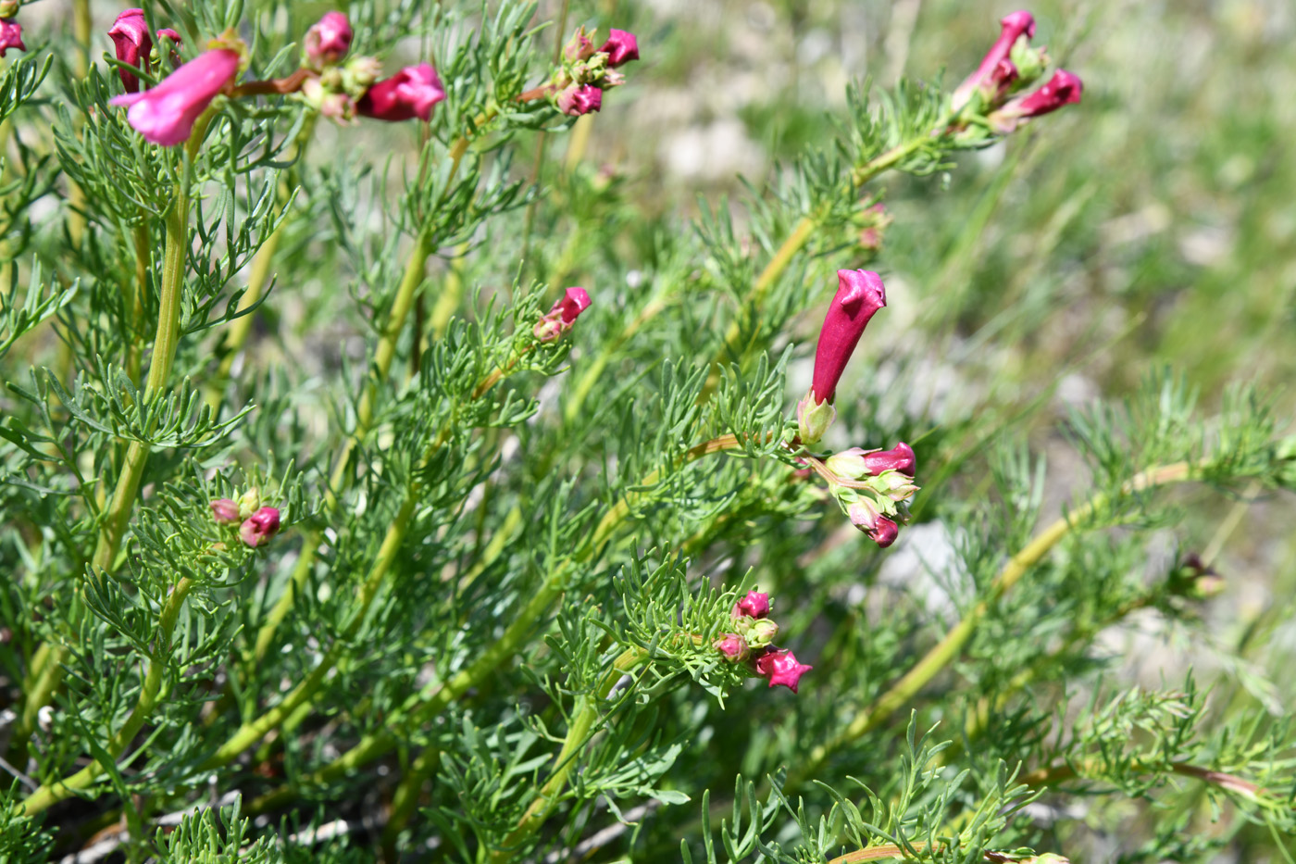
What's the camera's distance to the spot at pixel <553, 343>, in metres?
0.232 metres from the camera.

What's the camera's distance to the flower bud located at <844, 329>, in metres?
0.216 metres from the camera.

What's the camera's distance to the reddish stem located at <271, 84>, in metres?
0.197 metres from the camera.

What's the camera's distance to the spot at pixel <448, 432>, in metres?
0.246 metres from the camera.

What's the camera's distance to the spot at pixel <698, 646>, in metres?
0.217 metres from the camera.

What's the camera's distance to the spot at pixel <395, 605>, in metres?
0.275 metres from the camera.

